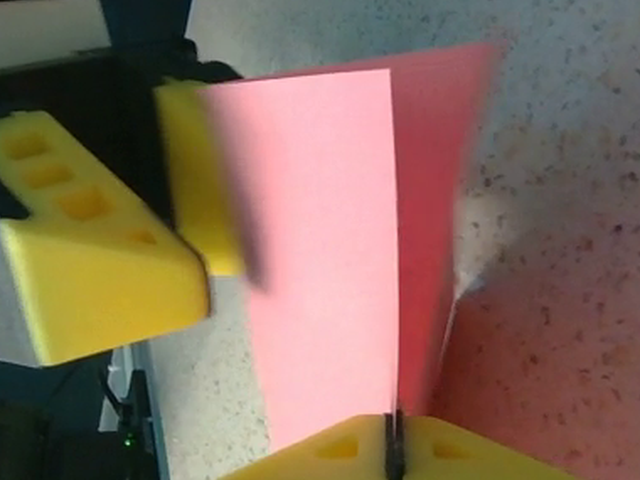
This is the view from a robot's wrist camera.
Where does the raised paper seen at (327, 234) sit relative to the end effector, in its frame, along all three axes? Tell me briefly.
About 0.014 m left, 0.009 m up and 0.047 m forward.
